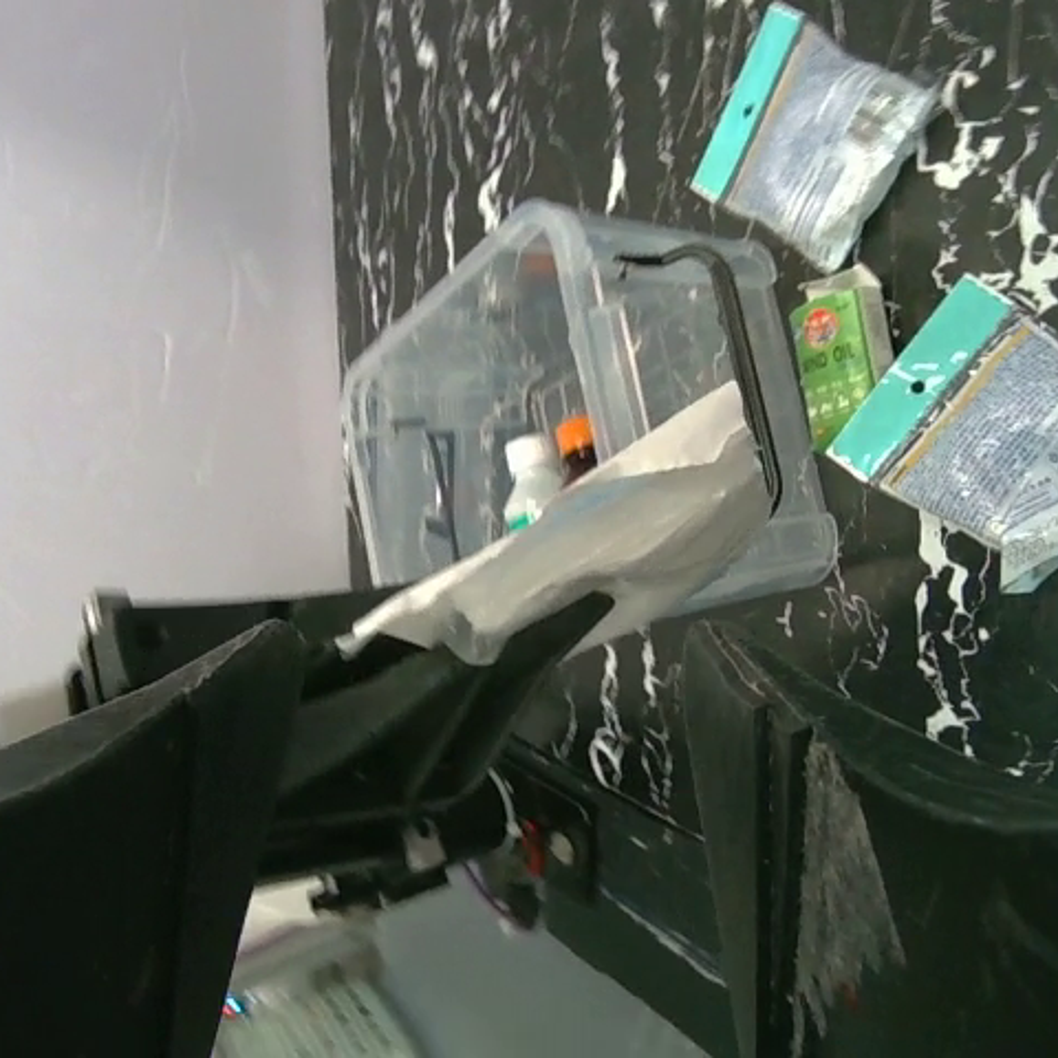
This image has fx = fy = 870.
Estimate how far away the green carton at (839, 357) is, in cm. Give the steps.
Real span: about 3.4 cm
Opposite edges: (800, 365), (891, 348)
Span in pixels = sqrt((891 - 800)^2 + (365 - 348)^2) = 93 px
Depth = focal length * real span / span in pixels = 870 * 3.4 / 93 = 31.8 cm
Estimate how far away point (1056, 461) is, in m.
0.279
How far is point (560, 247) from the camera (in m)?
0.307
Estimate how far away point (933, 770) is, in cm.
7.9
